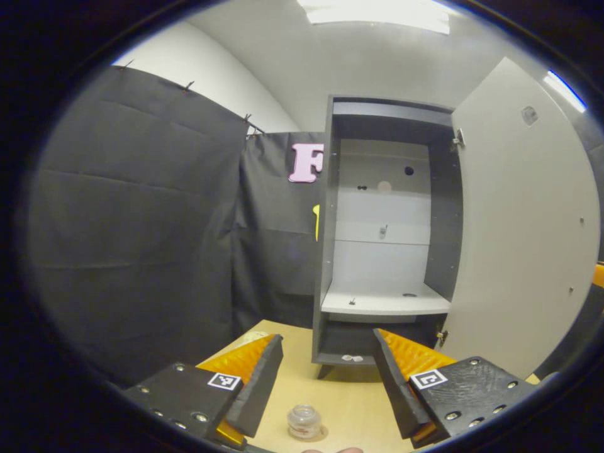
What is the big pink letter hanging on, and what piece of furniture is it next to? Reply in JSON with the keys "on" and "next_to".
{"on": "black curtain", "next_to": "cabinet"}
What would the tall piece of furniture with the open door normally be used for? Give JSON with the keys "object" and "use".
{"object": "cabinet", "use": "storing things"}
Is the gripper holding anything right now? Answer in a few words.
No, it's empty.
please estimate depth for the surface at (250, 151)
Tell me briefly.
The surface at (250, 151) is at a depth of 121.9 cm.
